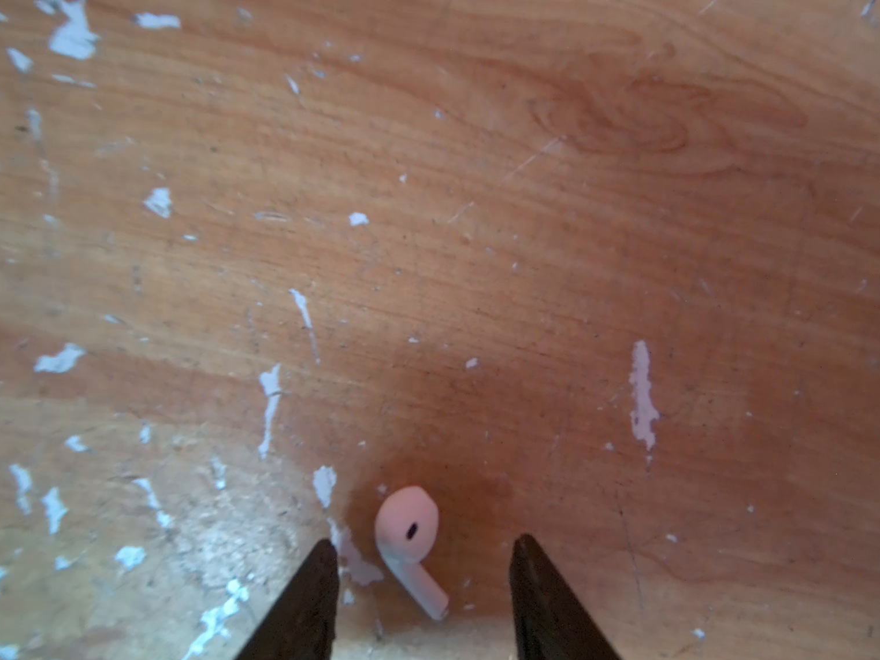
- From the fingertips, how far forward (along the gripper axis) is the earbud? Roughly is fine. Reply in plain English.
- Measured along the approach axis, the fingertips are short of the earbud by 0.01 meters.
